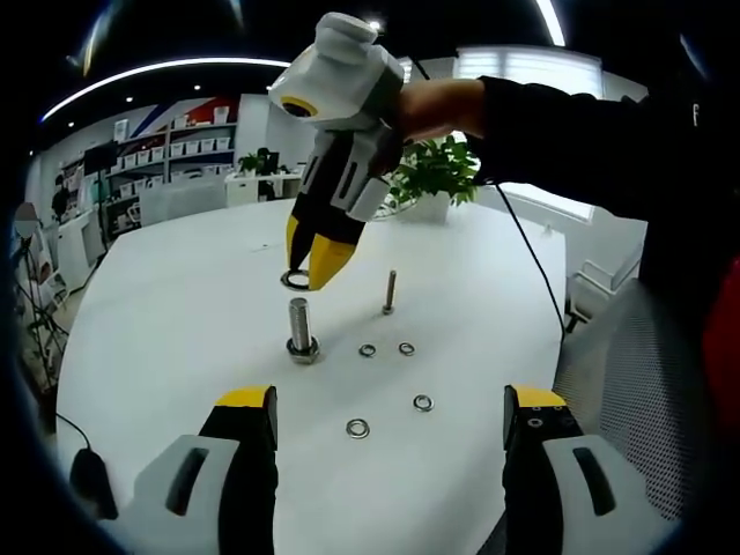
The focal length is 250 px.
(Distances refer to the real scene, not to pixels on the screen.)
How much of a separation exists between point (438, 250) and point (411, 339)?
38.0cm

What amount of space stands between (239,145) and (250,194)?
274.3cm

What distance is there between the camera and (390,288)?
12.69 inches

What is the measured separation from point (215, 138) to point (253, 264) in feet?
16.38

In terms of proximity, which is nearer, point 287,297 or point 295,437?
point 295,437

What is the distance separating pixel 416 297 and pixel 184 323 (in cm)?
34.9

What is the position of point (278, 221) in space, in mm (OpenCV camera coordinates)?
(-337, -197, 715)

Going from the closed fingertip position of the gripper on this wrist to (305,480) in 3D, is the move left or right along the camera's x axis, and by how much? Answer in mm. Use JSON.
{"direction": "left", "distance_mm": 59}

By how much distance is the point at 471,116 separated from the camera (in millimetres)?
160

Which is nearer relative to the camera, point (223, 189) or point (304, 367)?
point (304, 367)

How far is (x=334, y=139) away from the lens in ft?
0.56

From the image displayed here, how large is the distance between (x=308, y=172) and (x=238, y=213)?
31.44 inches

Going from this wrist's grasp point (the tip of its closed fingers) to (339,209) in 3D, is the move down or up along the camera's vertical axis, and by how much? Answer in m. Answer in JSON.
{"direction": "up", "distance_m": 0.109}

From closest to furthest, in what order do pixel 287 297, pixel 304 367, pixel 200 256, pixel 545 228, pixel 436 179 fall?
pixel 304 367, pixel 287 297, pixel 200 256, pixel 436 179, pixel 545 228

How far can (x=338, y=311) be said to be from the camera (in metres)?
0.33

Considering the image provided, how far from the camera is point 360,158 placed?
148 millimetres

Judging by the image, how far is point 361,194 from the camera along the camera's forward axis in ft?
0.50

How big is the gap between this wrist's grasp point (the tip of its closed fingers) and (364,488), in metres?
0.09

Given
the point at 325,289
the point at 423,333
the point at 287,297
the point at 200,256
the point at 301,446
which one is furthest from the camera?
the point at 200,256

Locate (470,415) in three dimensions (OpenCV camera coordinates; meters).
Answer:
(0.081, 0.124, 0.195)

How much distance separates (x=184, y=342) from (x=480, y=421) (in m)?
0.34

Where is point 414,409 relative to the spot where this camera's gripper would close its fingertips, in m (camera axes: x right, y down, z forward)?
(0.025, 0.057, 0.085)

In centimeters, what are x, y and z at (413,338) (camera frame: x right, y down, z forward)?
(3.7, 6.7, 29.3)

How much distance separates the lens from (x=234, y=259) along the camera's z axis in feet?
1.43

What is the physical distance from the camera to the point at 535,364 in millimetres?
261

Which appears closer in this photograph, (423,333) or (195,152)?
(423,333)

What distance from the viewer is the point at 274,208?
2.940 feet
